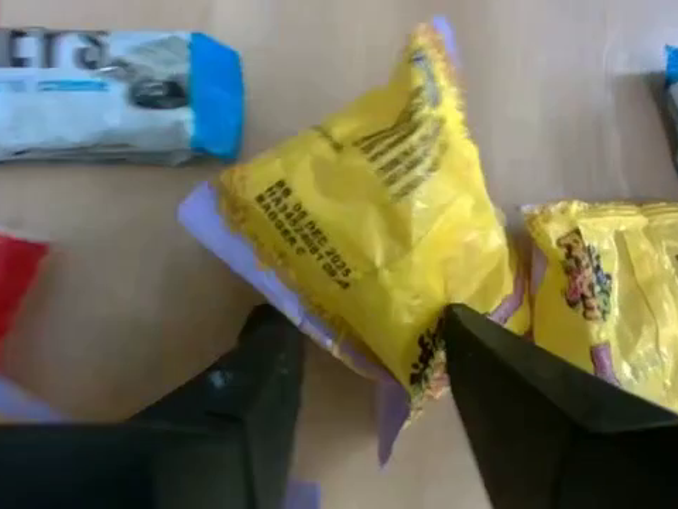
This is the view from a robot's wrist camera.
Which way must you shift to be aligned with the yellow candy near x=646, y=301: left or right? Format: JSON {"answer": "right"}
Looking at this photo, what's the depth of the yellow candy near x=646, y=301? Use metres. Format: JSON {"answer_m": 0.112}
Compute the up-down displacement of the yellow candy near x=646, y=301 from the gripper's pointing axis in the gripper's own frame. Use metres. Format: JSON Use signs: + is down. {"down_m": -0.005}
